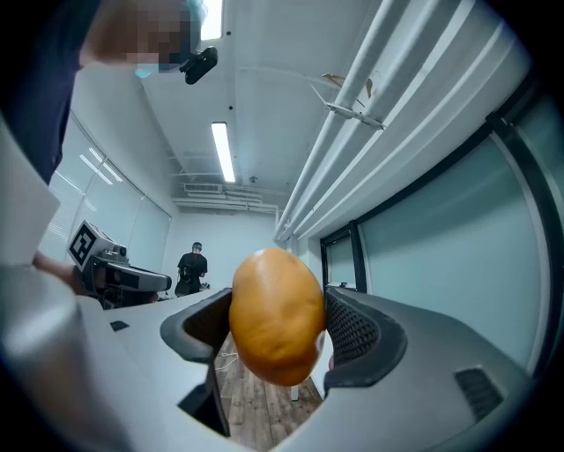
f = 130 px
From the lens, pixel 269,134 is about 2.12 m away.
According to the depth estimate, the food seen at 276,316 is 0.06 m from the camera.
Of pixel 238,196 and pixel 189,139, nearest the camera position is pixel 189,139.
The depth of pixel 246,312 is 0.06 m.
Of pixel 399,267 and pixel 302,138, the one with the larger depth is pixel 302,138.
